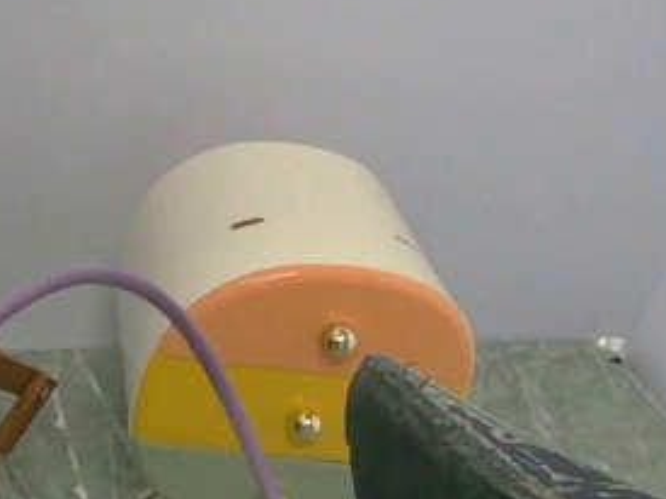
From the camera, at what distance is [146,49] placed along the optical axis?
0.784 metres

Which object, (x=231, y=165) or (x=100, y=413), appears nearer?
(x=231, y=165)

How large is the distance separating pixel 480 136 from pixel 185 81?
287mm

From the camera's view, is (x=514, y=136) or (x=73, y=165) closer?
(x=73, y=165)

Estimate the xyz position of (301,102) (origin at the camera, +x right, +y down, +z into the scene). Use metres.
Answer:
(-0.029, -0.120, 0.869)

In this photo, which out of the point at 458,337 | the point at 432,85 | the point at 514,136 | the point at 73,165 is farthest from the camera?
the point at 514,136

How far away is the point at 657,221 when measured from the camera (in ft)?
3.698

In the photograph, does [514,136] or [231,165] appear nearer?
[231,165]

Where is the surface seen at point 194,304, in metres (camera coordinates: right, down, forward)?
(-0.088, 0.034, 0.663)

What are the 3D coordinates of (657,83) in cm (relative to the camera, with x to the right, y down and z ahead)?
(27.8, -14.8, 101.2)

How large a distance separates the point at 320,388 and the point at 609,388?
0.497 metres

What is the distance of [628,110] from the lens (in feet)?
3.347

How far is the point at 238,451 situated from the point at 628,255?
0.554 metres

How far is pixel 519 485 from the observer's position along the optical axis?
10.1cm

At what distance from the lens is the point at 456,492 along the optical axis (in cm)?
11.3

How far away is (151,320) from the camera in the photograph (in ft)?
2.290

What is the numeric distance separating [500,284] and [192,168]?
41.7cm

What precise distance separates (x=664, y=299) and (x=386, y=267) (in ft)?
1.912

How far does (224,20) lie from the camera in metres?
0.796

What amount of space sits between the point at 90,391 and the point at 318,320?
284 mm

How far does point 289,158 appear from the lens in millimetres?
786

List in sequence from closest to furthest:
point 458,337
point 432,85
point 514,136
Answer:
point 458,337 → point 432,85 → point 514,136

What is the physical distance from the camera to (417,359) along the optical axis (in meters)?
0.725
